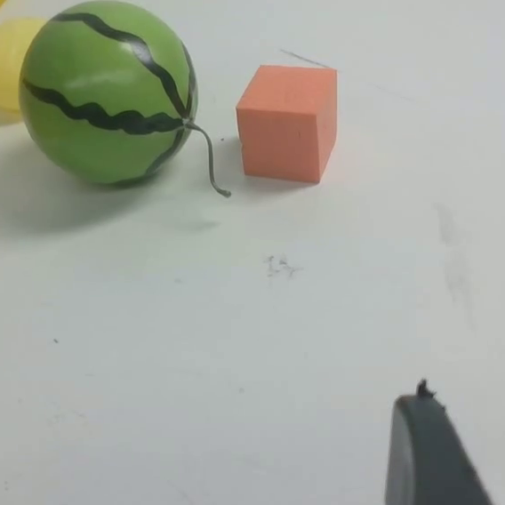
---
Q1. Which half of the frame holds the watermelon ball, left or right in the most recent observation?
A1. Left.

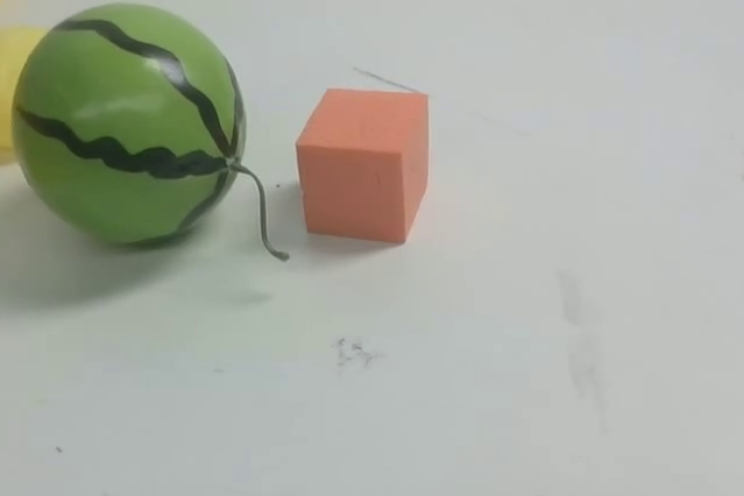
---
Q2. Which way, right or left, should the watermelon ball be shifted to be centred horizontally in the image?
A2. Right.

